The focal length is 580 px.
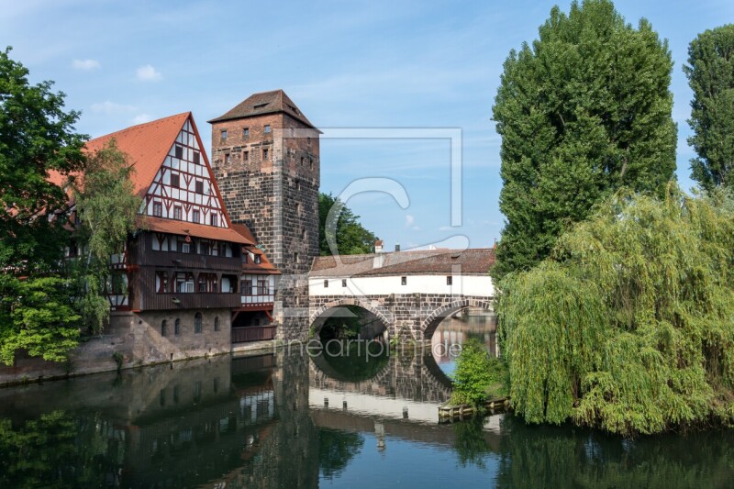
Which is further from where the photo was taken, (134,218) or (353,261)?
(353,261)

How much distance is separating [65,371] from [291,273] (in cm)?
1664

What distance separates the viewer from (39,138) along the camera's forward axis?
20.9m

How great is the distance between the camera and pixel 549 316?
14.0 meters

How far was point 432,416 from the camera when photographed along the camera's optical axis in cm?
1728

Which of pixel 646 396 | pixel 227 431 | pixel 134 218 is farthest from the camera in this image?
pixel 134 218

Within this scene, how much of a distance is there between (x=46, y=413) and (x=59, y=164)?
943cm

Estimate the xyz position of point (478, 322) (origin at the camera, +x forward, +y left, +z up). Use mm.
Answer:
(58750, -11313, -7915)

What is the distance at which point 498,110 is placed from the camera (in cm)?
2217

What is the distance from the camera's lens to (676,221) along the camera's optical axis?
14414 mm

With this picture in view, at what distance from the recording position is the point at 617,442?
13.4 m

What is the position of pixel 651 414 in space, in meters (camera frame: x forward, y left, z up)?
(12.60, -6.20, -3.69)

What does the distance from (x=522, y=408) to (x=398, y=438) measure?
3.24 m

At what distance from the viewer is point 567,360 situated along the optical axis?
45.3 ft

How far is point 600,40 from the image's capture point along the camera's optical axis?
18547mm

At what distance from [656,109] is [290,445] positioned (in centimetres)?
1488

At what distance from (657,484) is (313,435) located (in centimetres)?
808

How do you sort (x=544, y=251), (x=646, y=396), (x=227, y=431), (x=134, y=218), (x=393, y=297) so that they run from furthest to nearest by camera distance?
(x=393, y=297) > (x=134, y=218) > (x=544, y=251) > (x=227, y=431) > (x=646, y=396)

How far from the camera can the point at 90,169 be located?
78.4 ft

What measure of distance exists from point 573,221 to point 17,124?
19537mm

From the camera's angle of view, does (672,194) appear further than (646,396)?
Yes

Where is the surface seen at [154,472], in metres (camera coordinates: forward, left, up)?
(12.08, 4.43, -4.77)

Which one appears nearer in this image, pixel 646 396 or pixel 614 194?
pixel 646 396
